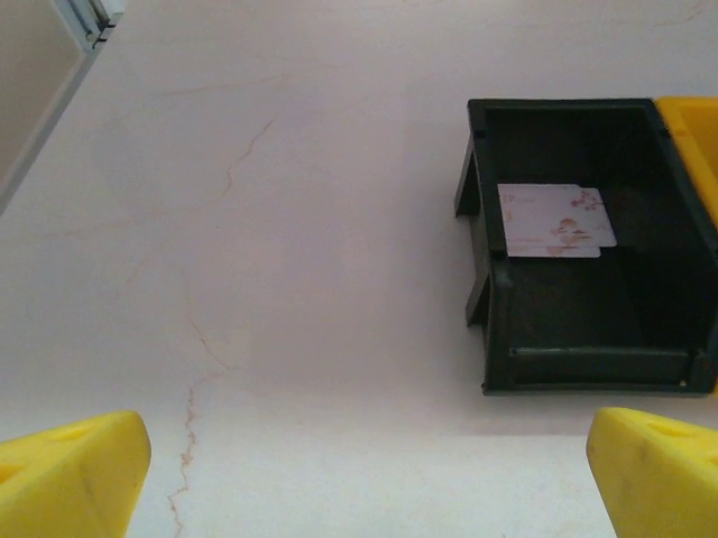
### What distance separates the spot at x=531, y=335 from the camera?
roughly 0.277 meters

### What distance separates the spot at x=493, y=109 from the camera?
roughly 0.285 meters

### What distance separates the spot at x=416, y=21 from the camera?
roughly 0.478 meters

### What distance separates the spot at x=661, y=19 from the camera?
roughly 0.460 meters

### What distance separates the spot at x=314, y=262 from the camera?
roughly 0.319 meters

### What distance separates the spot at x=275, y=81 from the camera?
roughly 0.434 meters

